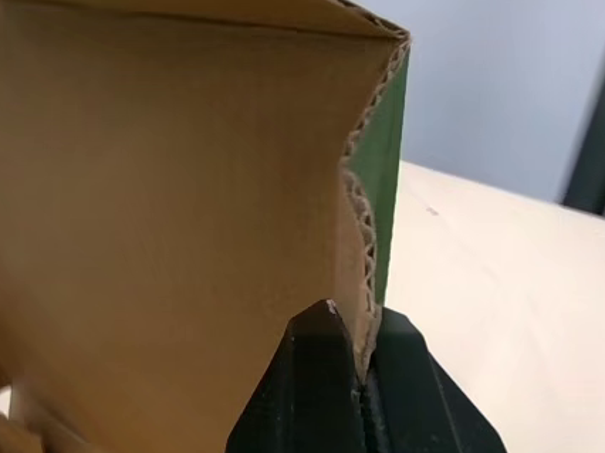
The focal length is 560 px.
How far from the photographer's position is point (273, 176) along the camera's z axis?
0.349 ft

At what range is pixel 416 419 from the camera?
63mm

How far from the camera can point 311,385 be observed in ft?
0.220

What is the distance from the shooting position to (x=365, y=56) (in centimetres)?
8.4

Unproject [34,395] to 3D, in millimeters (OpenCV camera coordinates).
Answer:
(-141, 89, 282)

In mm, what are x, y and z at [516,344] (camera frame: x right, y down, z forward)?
(155, 86, 398)

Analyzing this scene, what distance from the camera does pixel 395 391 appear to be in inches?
2.60

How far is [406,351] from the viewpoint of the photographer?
72mm

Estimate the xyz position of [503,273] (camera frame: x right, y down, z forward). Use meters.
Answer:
(0.171, 0.040, 0.471)

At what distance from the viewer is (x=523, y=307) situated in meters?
0.435

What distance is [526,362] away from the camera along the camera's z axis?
383mm

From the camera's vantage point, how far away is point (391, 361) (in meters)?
0.070
